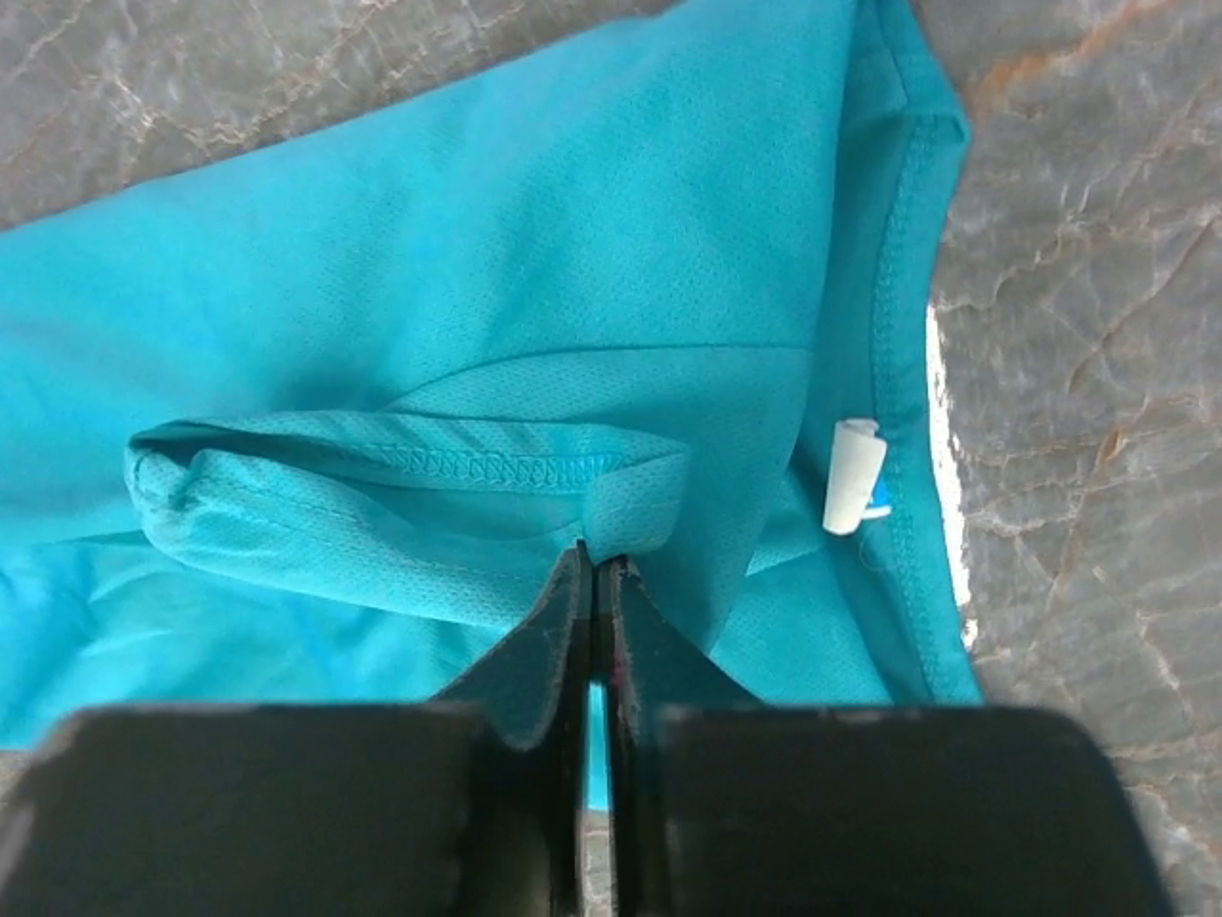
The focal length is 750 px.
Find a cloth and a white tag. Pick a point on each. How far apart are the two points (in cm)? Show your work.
Cloth: at (476, 285), depth ~ 18.9 cm
White tag: at (856, 474), depth ~ 18.8 cm
Gap across the image ~ 10.7 cm
Depth gap = 18.9 - 18.8 = 0.1 cm
Straight-line distance = sqrt(gap across the image**2 + depth gap**2) = sqrt(10.7**2 + 0.1**2) = 10.7 cm
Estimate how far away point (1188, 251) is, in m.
0.163
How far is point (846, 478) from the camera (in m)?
0.189
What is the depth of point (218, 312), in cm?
22.5
